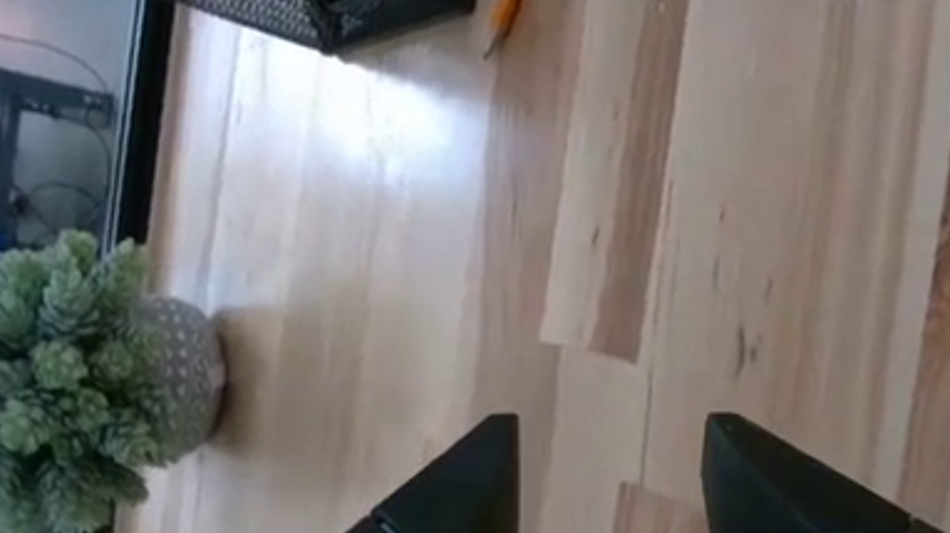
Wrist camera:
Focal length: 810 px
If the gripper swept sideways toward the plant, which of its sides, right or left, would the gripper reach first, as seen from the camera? right
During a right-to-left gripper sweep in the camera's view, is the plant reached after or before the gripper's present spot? after
